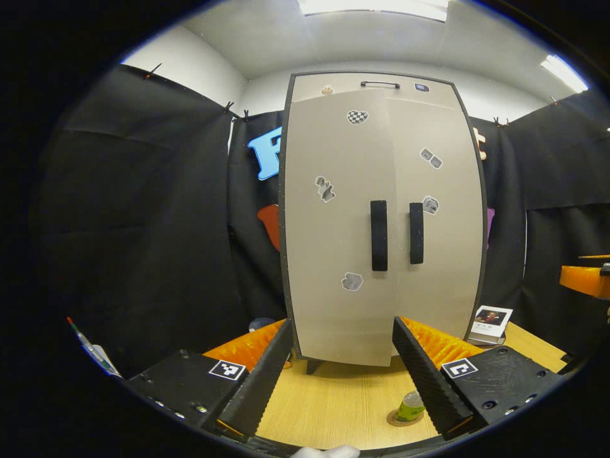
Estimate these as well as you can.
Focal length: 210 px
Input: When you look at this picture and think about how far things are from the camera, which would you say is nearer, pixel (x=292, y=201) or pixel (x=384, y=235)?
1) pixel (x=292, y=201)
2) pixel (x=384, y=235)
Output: 2
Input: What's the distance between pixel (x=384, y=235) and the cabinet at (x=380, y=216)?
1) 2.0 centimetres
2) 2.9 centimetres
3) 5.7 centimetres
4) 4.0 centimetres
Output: 4
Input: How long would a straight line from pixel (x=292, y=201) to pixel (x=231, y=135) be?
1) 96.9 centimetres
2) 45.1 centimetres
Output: 1
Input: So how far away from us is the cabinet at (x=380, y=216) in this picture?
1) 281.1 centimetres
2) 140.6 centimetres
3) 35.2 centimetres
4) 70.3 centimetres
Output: 3
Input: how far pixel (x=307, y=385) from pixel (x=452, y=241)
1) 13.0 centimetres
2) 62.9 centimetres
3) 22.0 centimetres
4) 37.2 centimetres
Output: 2
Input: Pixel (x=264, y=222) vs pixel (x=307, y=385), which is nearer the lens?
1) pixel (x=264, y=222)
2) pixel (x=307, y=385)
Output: 2
